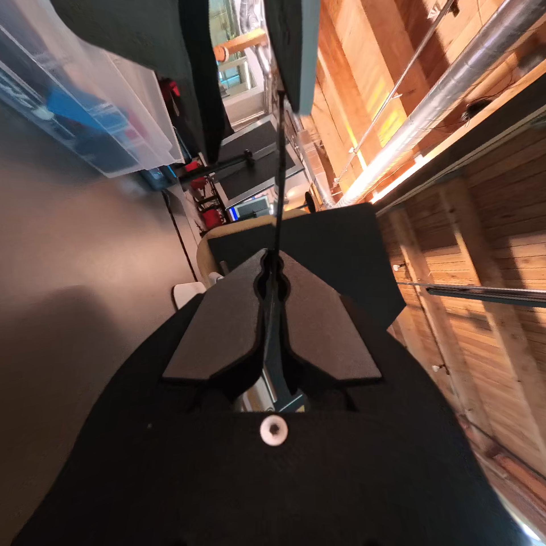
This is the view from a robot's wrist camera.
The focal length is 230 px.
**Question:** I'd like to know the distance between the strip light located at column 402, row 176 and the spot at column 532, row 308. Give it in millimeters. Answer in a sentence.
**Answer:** My estimate is 2065 mm.

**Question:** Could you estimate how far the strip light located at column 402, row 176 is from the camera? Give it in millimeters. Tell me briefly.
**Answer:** 2643 mm from the camera.

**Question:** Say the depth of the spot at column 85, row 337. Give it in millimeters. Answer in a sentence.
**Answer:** I'd estimate 188 mm.

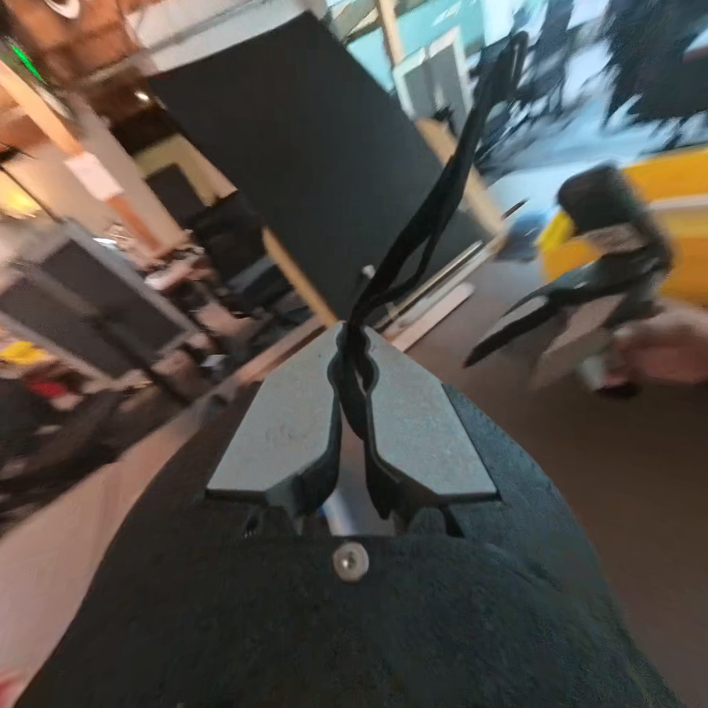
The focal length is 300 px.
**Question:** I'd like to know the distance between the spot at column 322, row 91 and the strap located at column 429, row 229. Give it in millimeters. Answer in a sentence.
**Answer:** My estimate is 456 mm.

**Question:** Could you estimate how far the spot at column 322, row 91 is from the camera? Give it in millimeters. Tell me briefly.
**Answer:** 432 mm from the camera.

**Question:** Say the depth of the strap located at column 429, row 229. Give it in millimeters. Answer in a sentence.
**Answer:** I'd estimate 127 mm.

